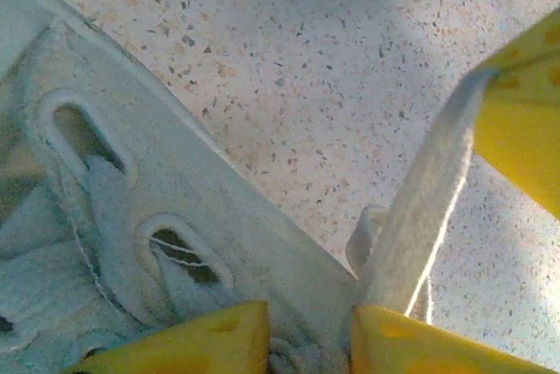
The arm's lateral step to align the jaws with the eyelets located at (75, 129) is 5 cm left.
